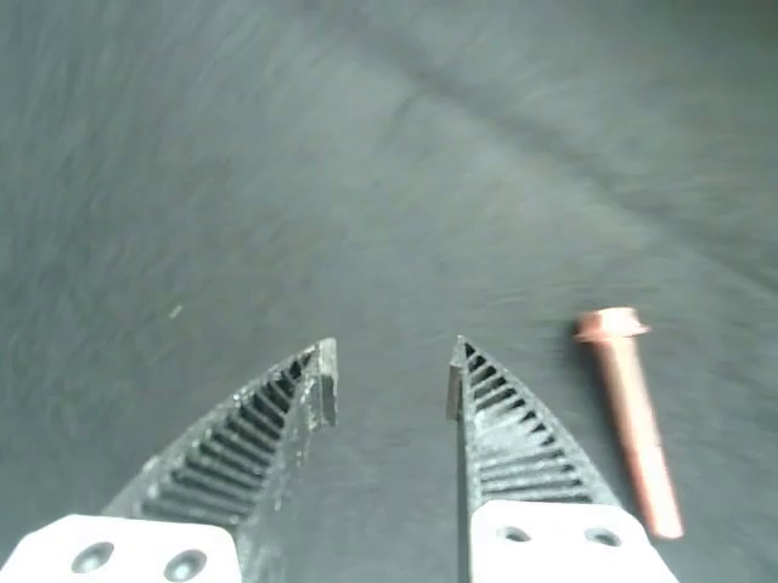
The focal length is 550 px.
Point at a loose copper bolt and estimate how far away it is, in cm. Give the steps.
Location: (626, 419)
Endpoints: (603, 309), (682, 524)
Apparent span = sqrt((682 - 603)^2 + (524 - 309)^2) = 229 px
Real span: about 7.9 cm
Depth = focal length * real span / apparent span = 550 * 7.9 / 229 = 19.0 cm
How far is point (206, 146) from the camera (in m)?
0.200
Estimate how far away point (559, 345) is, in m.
0.200
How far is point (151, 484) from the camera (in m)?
0.085
